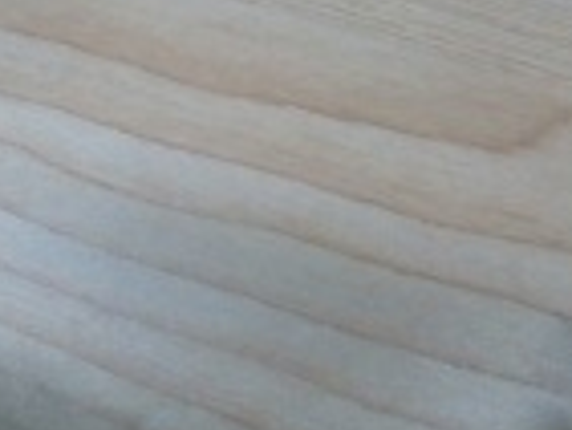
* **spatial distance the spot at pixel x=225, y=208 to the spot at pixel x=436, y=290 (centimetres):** 3
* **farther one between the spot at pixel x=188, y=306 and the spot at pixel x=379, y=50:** spot at pixel x=379, y=50
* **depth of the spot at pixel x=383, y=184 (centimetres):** 12
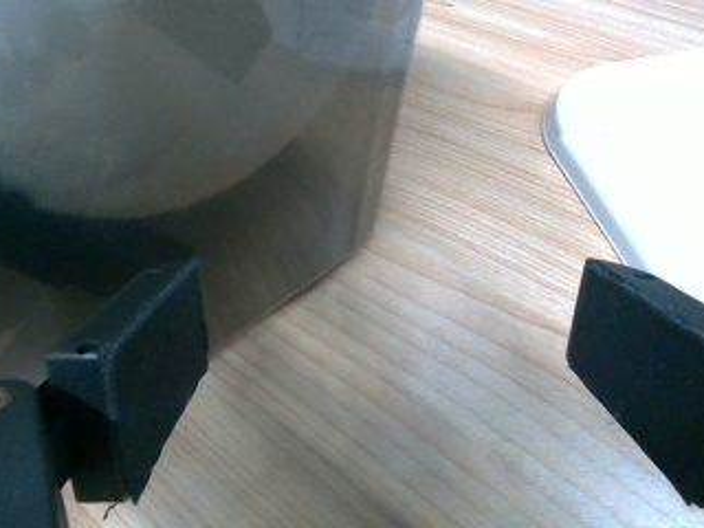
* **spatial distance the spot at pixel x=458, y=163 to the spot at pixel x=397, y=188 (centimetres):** 3
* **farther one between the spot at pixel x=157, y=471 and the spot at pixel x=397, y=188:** spot at pixel x=397, y=188
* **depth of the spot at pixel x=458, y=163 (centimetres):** 19
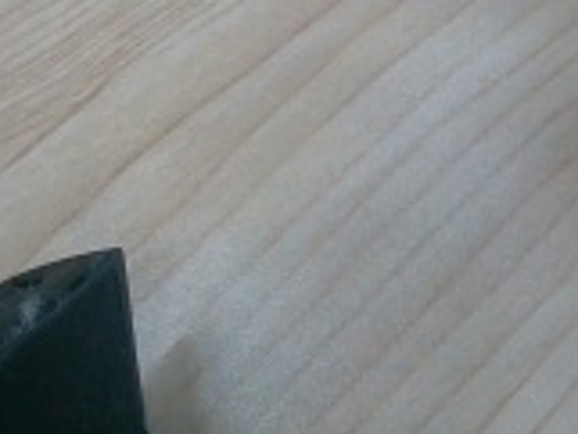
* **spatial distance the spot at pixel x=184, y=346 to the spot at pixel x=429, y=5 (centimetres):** 6
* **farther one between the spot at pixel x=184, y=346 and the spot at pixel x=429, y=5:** spot at pixel x=429, y=5
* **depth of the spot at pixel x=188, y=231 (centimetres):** 11
